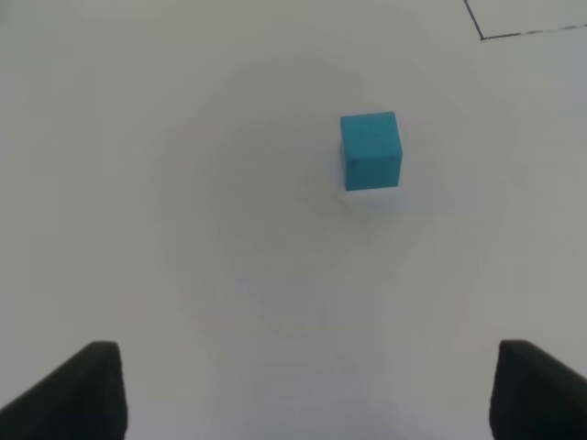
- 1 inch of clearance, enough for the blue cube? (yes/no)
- No
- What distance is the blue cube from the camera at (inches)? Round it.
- 15 inches
